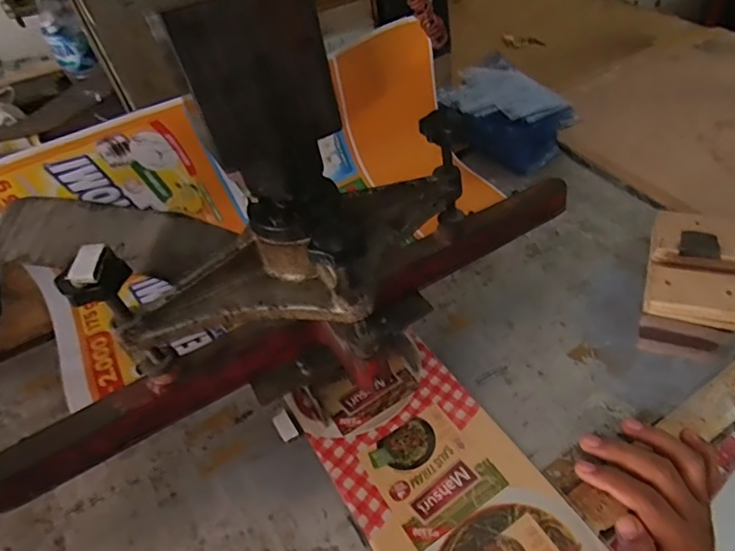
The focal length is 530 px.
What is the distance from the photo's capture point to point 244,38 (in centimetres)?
26.0

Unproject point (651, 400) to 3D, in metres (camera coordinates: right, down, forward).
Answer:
(0.224, 0.099, 0.390)

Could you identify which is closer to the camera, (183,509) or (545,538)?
(545,538)

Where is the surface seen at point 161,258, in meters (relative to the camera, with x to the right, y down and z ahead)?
(-0.141, -0.011, 0.396)

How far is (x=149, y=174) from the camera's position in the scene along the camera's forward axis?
0.582 m

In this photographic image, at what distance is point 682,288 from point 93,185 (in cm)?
56.0

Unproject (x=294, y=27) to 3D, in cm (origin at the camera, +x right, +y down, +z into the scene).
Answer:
(-3.4, -12.0, 26.7)

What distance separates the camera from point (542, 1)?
975 millimetres

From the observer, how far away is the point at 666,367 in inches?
16.10

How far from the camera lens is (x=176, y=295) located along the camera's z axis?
350 millimetres

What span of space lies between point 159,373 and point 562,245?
386 mm

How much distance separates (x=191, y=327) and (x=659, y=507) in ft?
1.076

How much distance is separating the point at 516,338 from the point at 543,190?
14.0cm

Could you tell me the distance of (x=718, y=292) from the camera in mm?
405

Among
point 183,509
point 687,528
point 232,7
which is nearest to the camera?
point 232,7

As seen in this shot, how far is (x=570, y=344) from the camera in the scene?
0.443m

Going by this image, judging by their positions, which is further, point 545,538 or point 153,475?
point 153,475

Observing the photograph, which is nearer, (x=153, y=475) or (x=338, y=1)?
(x=153, y=475)

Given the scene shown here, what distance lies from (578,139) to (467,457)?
1.521 ft

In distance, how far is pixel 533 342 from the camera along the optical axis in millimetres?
451

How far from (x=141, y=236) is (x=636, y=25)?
88.6 cm

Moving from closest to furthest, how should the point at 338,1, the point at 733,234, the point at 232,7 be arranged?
the point at 232,7 < the point at 733,234 < the point at 338,1

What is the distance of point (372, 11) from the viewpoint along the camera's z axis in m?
0.571
